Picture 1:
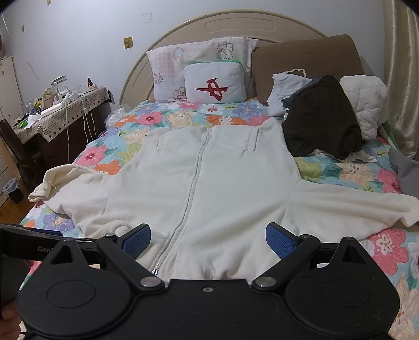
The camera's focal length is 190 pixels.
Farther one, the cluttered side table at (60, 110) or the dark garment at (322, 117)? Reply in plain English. The cluttered side table is the farther one.
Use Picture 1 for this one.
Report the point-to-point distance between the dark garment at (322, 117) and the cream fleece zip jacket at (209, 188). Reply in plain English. It's about 458mm.
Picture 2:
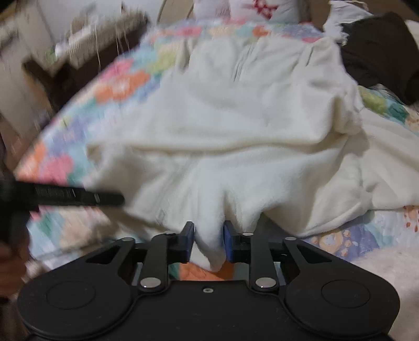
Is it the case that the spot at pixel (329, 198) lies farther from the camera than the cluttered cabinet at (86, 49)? No
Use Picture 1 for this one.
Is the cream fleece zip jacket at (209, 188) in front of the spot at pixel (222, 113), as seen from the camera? Yes
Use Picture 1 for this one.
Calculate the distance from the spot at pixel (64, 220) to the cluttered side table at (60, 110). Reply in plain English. It comes to 964mm.
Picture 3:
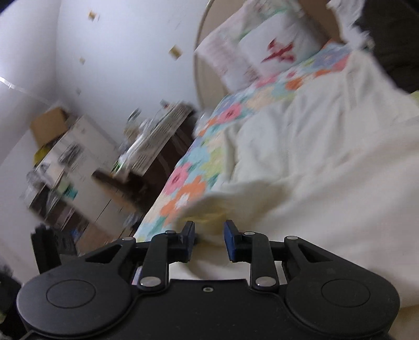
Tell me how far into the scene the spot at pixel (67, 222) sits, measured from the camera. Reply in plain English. That's 2325mm.
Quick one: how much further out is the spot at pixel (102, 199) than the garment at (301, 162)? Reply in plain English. About 2256mm further away.
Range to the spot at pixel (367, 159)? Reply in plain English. 193mm, roughly.
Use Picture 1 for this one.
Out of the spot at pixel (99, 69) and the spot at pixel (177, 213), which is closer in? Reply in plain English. Should be the spot at pixel (177, 213).
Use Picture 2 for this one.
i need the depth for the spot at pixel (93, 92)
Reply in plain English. About 561mm.
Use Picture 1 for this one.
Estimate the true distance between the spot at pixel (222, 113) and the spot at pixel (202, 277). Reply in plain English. Best guess: 777mm.
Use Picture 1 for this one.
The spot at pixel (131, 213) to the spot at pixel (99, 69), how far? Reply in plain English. Roughly 1436mm.
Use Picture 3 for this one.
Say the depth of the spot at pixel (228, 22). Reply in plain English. 701mm, roughly.
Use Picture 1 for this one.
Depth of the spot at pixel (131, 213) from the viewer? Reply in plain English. About 431mm from the camera.
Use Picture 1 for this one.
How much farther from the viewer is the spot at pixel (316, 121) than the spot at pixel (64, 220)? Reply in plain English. 128mm more distance.
